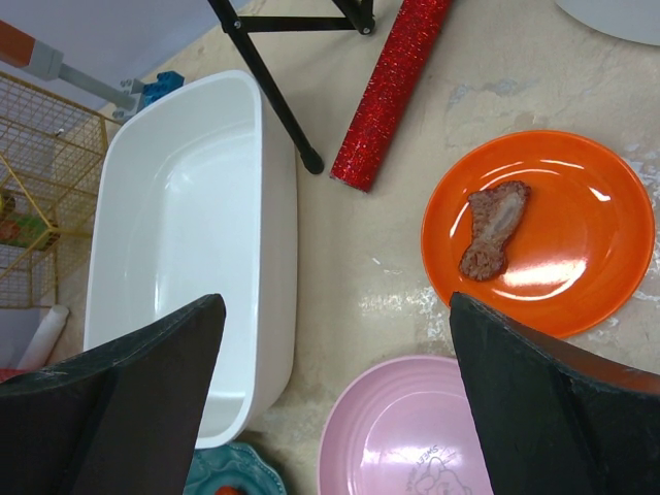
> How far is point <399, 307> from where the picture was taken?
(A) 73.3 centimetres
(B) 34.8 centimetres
(B) 34.8 centimetres
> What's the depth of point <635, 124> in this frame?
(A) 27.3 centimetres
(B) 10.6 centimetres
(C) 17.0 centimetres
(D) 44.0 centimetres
(A) 27.3 centimetres
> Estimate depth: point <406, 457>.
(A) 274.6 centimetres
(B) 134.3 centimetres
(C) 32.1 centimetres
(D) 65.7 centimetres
(C) 32.1 centimetres
